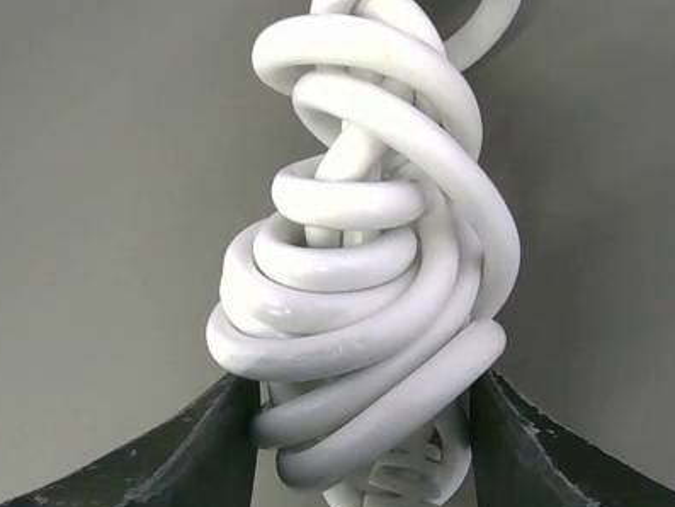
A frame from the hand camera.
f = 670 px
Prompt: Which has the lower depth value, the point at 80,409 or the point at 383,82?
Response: the point at 383,82

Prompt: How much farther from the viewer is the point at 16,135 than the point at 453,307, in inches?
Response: approximately 2.5 inches

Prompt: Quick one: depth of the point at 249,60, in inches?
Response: approximately 6.4 inches

